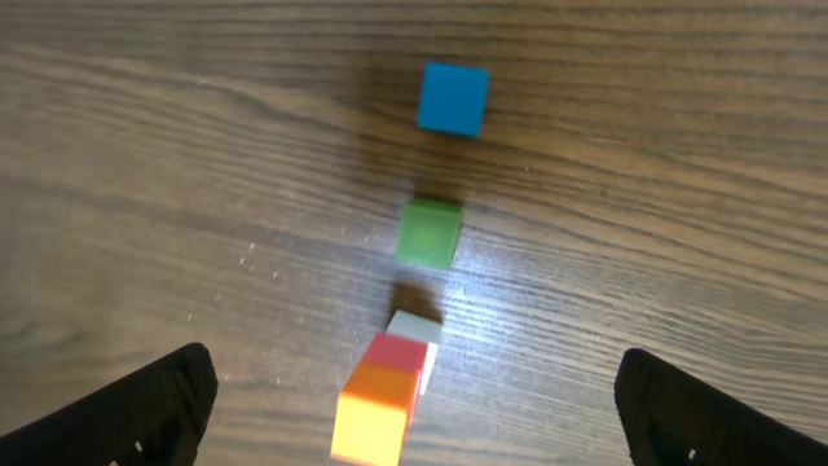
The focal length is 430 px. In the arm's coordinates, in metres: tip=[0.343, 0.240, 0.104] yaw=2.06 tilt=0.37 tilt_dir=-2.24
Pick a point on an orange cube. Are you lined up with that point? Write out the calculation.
Orange cube: pixel (378, 395)
Spot straight below the gripper: (451, 262)
Gap right in the picture ≈ -0.020 m
Gap up in the picture ≈ -0.037 m
Picture right, in the arm's axes = (cos(yaw), sin(yaw)) = (cos(2.06), sin(2.06)) = (-0.470, 0.883)
Picture up, in the arm's axes = (-sin(yaw), cos(yaw)) = (-0.883, -0.470)
Move = gap right × picture right + gap up × picture up = -0.020 × (-0.470, 0.883) + (-0.037) × (-0.883, -0.470) = (0.042, 0.000) m
New position = tip + move = (0.343, 0.240) + (0.042, 0.000) = (0.385, 0.240) m
Length of the move = √(0.042² + 0.000²) = 0.042 m
Lined up (within 0.02 m)? 0.042 ≥ 0.02, so no
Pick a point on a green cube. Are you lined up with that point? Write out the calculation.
Green cube: pixel (432, 219)
Spot straight below the gripper: (451, 262)
Gap right in the picture ≈ -0.007 m
Gap up in the picture ≈ 0.025 m
Picture right, in the arm's axes = (cos(yaw), sin(yaw)) = (cos(2.06), sin(2.06)) = (-0.470, 0.883)
Picture up, in the arm's axes = (-sin(yaw), cos(yaw)) = (-0.883, -0.470)
Move = gap right × picture right + gap up × picture up = -0.007 × (-0.470, 0.883) + 0.025 × (-0.883, -0.470) = (-0.019, -0.018) m
New position = tip + move = (0.343, 0.240) + (-0.019, -0.018) = (0.324, 0.222) m
Length of the move = √((-0.019)² + (-0.018)²) = 0.026 m
Lined up (within 0.02 m)? 0.026 ≥ 0.02, so no
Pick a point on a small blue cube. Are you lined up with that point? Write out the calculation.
Small blue cube: pixel (456, 84)
Spot straight below the gripper: (451, 262)
Gap right in the picture ≈ 0.002 m
Gap up in the picture ≈ 0.082 m
Picture right, in the arm's axes = (cos(yaw), sin(yaw)) = (cos(2.06), sin(2.06)) = (-0.470, 0.883)
Picture up, in the arm's axes = (-sin(yaw), cos(yaw)) = (-0.883, -0.470)
Move = gap right × picture right + gap up × picture up = 0.002 × (-0.470, 0.883) + 0.082 × (-0.883, -0.470) = (-0.073, -0.037) m
New position = tip + move = (0.343, 0.240) + (-0.073, -0.037) = (0.270, 0.203) m
Length of the move = √((-0.073)² + (-0.037)²) = 0.082 m
Lined up (within 0.02 m)? 0.082 ≥ 0.02, so no
